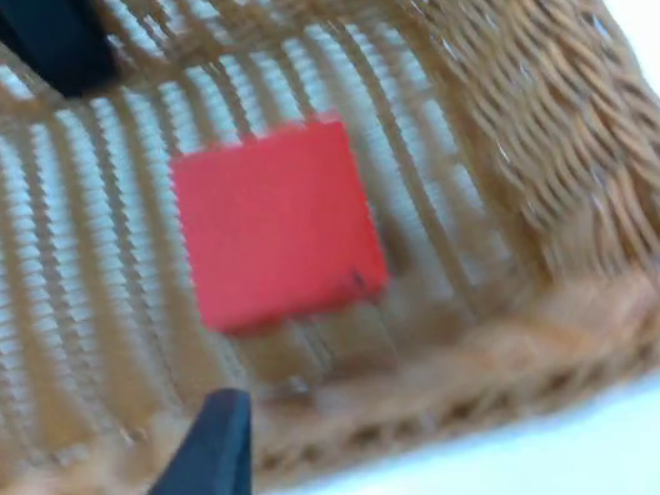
the red block range from camera = 8 in
breadth of the red block = 2 in
